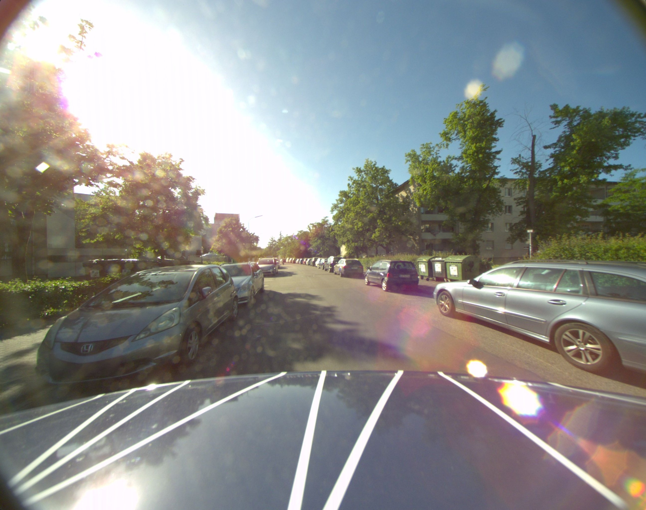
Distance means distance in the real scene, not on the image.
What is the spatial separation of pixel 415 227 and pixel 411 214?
2488 millimetres

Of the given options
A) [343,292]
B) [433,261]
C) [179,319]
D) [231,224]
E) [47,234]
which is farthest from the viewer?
[231,224]

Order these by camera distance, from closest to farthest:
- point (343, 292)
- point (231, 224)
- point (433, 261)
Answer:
1. point (343, 292)
2. point (433, 261)
3. point (231, 224)

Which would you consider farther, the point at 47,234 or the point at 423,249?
the point at 423,249

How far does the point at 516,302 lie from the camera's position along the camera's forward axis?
398cm

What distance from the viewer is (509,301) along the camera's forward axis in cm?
409

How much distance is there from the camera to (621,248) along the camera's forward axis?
7146 mm

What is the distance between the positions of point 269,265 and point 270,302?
1188 cm

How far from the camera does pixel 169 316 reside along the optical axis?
330cm

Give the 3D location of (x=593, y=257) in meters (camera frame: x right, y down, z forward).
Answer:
(7.79, 0.01, 6.57)

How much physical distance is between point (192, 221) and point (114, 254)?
7.23m

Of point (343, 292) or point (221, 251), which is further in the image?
point (221, 251)

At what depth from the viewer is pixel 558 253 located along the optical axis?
24.4ft

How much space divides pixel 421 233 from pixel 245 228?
25417 mm

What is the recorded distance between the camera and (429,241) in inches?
1402

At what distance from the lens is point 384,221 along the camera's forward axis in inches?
1270

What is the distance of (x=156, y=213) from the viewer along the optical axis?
746 inches

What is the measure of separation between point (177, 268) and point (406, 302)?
1380 centimetres

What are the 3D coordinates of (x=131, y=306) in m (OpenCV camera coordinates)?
(-3.71, 0.94, 4.36)

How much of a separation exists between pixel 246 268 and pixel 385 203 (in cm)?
2594

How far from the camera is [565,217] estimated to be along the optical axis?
19525 mm

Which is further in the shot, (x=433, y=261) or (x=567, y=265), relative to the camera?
(x=433, y=261)

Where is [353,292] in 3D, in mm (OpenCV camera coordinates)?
(1416, 1676, 10967)
